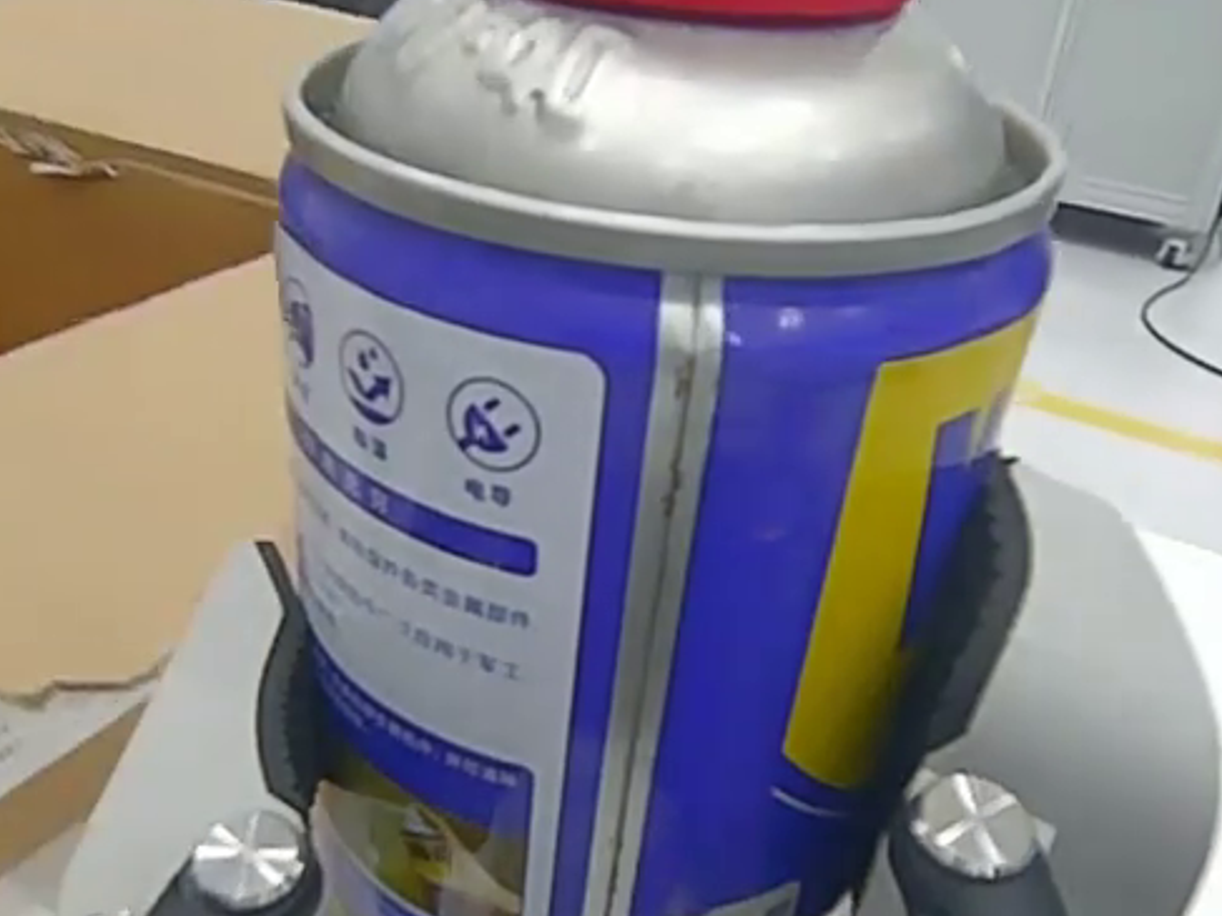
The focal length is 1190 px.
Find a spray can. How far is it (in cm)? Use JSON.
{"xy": [661, 257], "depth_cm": 7.7}
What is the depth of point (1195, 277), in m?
2.947
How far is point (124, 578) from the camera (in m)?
0.222
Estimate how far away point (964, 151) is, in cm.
8.5
